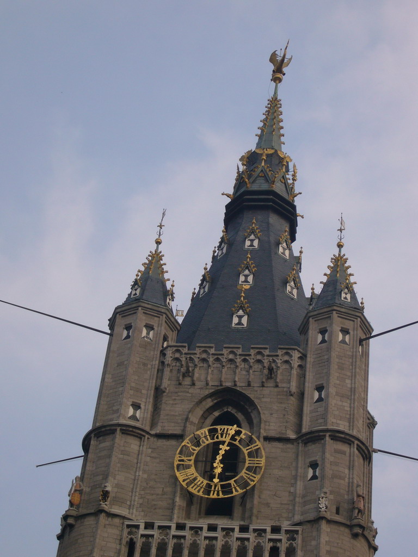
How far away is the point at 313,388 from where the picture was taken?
54219 mm

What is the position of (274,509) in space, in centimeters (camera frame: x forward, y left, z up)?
(5056, -250, -888)

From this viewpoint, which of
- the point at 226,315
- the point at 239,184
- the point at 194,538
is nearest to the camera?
the point at 194,538

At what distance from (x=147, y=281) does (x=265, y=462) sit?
11676 millimetres

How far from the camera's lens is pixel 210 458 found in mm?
53844

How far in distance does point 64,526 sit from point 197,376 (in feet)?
29.3

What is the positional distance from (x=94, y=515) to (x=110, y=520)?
0.61 metres

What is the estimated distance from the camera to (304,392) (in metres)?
54.2

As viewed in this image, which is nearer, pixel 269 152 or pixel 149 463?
pixel 149 463

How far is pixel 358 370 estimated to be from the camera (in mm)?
55000

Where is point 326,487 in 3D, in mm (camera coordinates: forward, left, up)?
(49969, -4456, -7951)

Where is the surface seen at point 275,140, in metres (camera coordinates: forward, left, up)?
(76.38, -3.87, 8.04)

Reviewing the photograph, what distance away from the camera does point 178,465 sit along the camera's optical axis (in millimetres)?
52531

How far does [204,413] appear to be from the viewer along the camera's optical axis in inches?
2175

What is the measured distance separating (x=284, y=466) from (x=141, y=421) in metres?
6.30

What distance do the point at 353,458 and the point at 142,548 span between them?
352 inches

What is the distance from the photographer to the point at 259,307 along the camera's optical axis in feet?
202

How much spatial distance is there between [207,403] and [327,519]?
8775mm

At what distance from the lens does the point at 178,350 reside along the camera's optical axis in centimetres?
5700

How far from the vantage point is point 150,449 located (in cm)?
5331

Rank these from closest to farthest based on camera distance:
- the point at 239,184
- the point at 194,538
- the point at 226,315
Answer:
1. the point at 194,538
2. the point at 226,315
3. the point at 239,184

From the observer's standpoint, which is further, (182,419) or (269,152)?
(269,152)

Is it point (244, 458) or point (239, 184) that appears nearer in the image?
point (244, 458)
